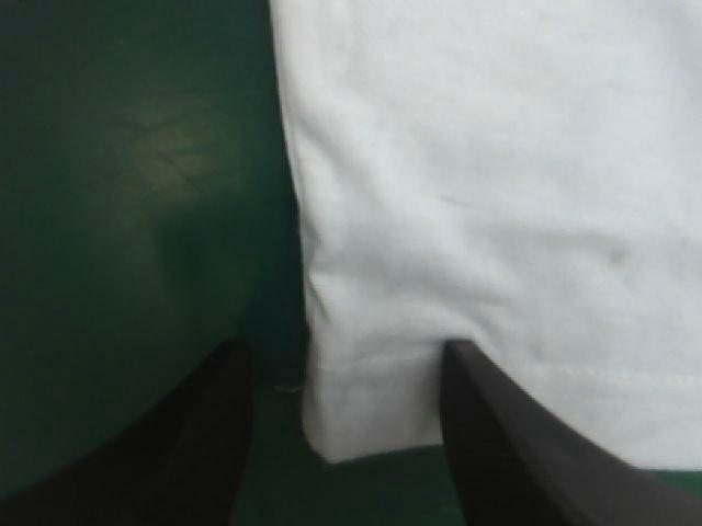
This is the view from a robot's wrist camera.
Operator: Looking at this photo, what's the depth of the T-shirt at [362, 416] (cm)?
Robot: 12.4 centimetres
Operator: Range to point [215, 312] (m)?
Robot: 0.119 metres
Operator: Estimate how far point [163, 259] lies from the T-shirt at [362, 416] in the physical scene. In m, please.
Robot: 0.057 metres
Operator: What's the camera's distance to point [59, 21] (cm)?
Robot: 9.9 centimetres
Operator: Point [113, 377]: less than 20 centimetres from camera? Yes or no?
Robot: yes
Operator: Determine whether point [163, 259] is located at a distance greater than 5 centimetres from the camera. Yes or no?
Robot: yes
